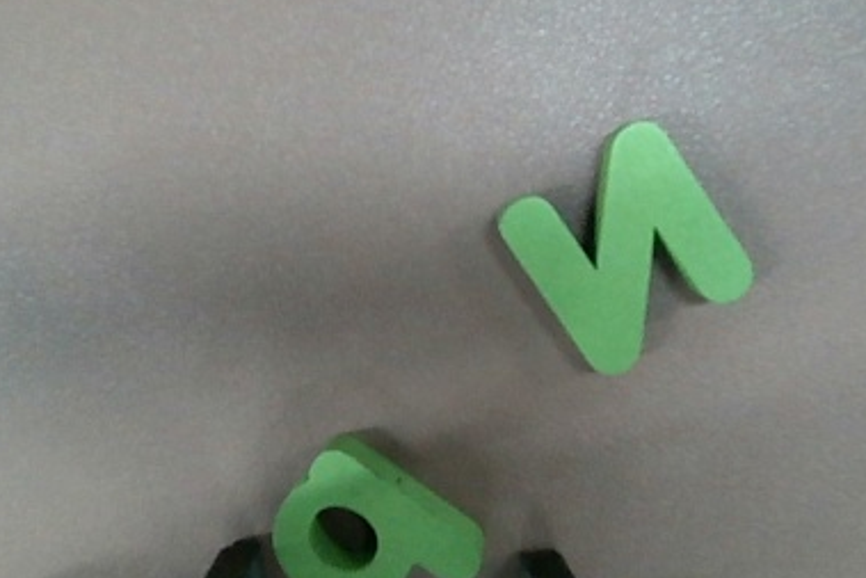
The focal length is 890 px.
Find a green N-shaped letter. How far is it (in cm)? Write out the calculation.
Pixel: (647, 202)
Endpoints: (548, 302), (707, 195)
Size in the image = √((707 - 548)² + (302 - 195)²) = 192 px
Physical size ≈ 2.9 cm
Distance from the camera = focal length · physical size / size in the image = 890 · 2.9 / 192 = 13.4 cm
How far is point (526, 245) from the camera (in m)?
0.138
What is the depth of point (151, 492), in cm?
15.3
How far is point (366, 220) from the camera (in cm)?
14.6
